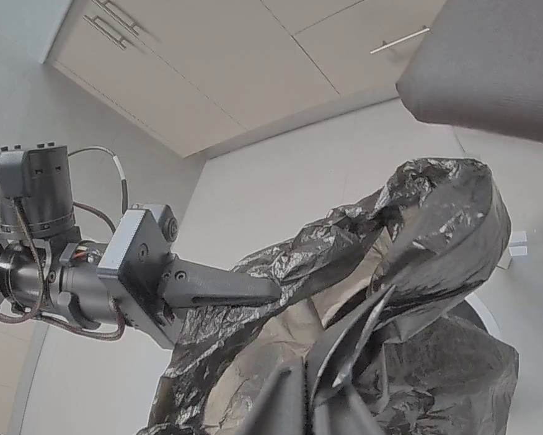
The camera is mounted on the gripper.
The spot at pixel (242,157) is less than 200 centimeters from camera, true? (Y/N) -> Y
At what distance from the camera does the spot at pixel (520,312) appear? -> 42.5 centimeters
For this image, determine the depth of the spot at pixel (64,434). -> 130.8 centimeters
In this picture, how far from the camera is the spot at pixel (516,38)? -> 15.3 centimeters
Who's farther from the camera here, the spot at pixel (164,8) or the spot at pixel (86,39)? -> the spot at pixel (86,39)
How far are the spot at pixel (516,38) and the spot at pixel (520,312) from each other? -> 46.1 centimeters
